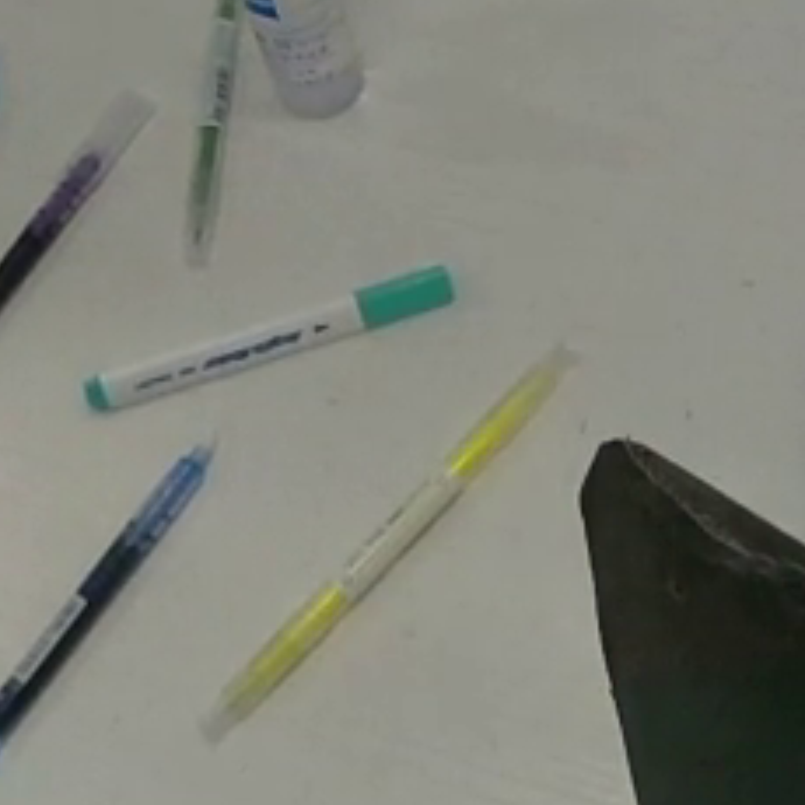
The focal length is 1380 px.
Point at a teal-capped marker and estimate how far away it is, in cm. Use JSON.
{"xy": [390, 302], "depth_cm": 43.6}
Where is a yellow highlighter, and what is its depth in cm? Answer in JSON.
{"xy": [313, 624], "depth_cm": 39.4}
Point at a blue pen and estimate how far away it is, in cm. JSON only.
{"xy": [187, 477], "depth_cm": 42.5}
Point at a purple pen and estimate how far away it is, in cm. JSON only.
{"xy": [131, 110], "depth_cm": 50.5}
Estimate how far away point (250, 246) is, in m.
0.47
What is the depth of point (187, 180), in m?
0.49
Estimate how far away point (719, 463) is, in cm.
39.4
